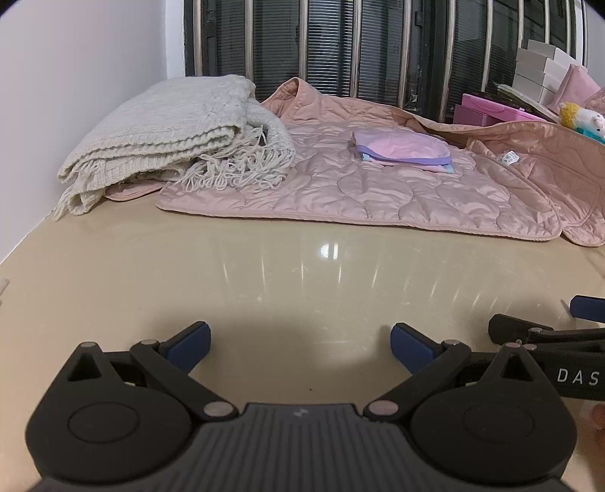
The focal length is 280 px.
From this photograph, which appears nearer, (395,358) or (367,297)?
(395,358)

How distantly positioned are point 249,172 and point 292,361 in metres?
0.224

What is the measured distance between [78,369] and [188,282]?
13.3 cm

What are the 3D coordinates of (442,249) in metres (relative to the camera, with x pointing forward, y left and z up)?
(0.230, -0.125, 0.007)

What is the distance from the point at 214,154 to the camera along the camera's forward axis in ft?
0.997

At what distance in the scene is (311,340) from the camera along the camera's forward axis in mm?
158

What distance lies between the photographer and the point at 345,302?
182 mm

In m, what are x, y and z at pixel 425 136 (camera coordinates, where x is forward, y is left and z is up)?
(0.421, -0.212, 0.207)

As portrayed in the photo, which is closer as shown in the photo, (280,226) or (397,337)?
(397,337)

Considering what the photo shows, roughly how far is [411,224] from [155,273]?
0.753 feet

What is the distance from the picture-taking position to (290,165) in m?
0.319

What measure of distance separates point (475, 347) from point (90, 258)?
1.058 feet

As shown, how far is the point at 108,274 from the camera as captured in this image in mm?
199

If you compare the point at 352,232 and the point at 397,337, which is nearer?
the point at 397,337

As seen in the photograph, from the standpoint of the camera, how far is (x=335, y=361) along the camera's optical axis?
5.75 inches

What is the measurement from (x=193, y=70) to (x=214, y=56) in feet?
0.241

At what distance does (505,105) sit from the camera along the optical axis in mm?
474

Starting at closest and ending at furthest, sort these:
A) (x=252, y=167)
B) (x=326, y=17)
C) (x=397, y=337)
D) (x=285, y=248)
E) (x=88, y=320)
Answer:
(x=397, y=337), (x=88, y=320), (x=285, y=248), (x=252, y=167), (x=326, y=17)

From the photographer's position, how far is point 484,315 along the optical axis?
168mm

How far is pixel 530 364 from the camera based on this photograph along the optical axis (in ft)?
0.207

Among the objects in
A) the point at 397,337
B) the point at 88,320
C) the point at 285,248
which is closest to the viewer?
the point at 397,337

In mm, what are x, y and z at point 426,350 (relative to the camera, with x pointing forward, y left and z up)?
(103, -50, -38)

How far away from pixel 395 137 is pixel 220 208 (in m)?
0.301
